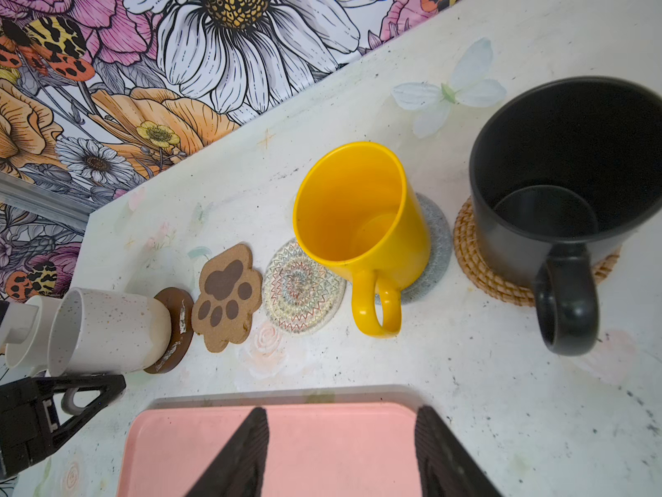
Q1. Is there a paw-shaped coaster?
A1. Yes, there is a brown paw-shaped coaster on the table.

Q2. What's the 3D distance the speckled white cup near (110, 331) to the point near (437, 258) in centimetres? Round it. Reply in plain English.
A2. The segment joining the speckled white cup near (110, 331) and the point near (437, 258) has a length of 34 centimetres.

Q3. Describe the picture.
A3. Mugs and assorted coasters sit on a pale floral surface beside a pink tray, with a colorful flower-patterned backdrop and black gripper parts in view.

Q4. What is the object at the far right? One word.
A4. Mug

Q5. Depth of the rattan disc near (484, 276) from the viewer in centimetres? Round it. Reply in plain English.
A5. Seen from the camera, the rattan disc near (484, 276) lies at a depth of 22 centimetres.

